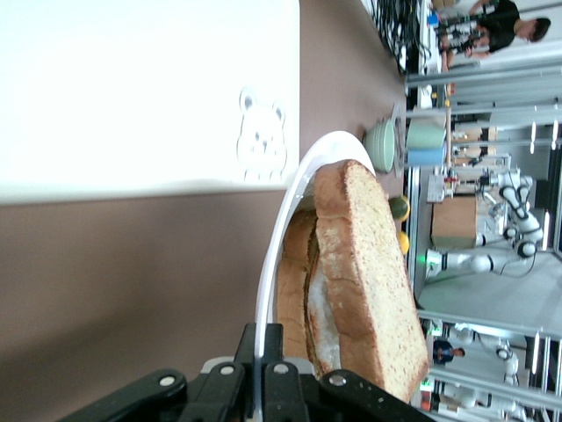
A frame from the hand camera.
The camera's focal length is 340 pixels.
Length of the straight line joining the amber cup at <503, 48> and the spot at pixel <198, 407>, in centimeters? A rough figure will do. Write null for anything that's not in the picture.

null

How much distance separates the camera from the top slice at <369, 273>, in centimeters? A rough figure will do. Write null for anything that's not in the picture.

17

